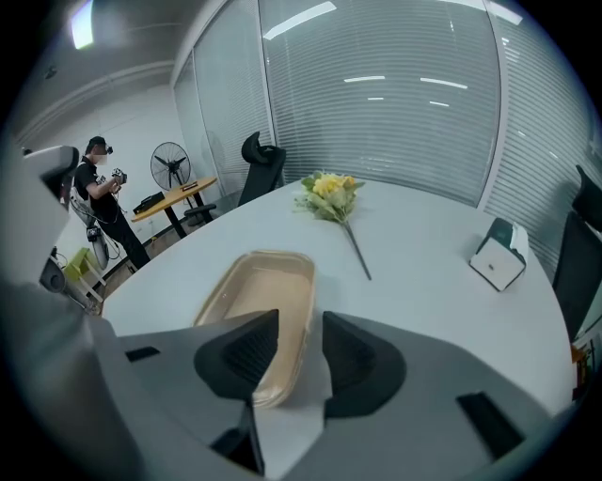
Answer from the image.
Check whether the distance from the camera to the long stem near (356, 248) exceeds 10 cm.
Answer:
Yep
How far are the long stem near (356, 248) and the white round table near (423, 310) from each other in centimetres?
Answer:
14.0 cm
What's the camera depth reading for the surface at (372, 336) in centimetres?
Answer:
6.4 cm
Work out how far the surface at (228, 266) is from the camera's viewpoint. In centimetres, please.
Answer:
24.4 cm
